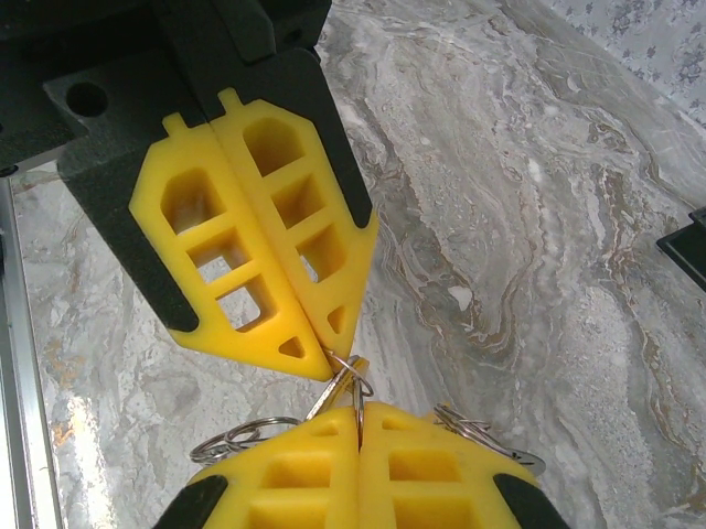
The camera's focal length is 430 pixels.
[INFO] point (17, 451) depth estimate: 250 millimetres
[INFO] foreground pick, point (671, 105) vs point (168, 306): Point (168, 306)
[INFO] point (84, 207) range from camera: 74 millimetres
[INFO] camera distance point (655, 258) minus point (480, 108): -93 millimetres
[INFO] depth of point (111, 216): 75 millimetres
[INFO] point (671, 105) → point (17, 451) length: 721 millimetres
